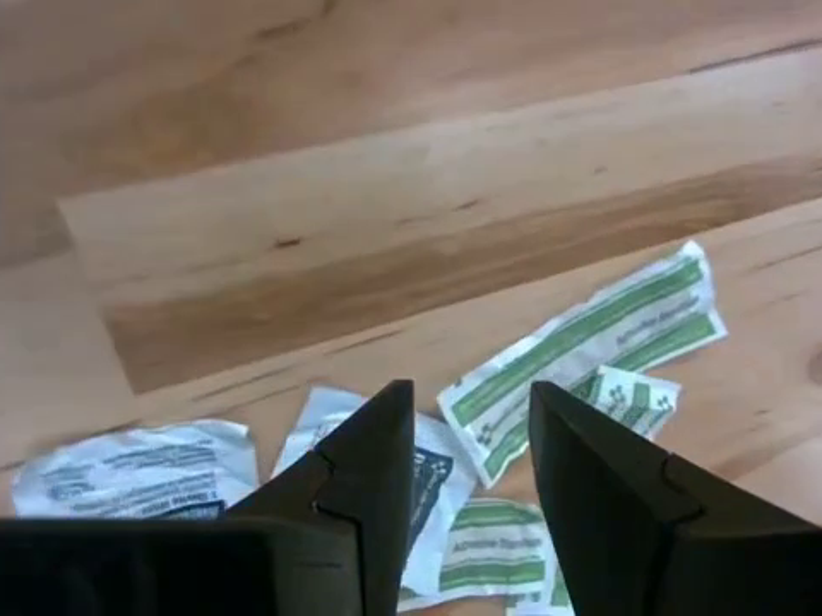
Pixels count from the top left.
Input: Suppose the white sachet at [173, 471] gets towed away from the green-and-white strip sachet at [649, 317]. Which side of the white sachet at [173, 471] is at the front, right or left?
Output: left
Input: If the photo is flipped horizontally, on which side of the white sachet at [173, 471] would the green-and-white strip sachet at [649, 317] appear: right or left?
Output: left
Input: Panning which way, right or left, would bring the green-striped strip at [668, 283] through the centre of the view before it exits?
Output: right
